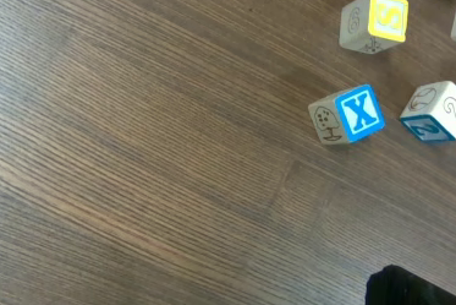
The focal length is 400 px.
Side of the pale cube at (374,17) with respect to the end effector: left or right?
Right, judging by the image.
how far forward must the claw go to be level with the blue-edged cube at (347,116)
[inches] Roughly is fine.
About 6 in, forward only.
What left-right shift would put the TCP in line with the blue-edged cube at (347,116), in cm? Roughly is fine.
10 cm to the right or so.
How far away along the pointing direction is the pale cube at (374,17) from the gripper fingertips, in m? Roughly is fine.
0.20 m from the fingertips.
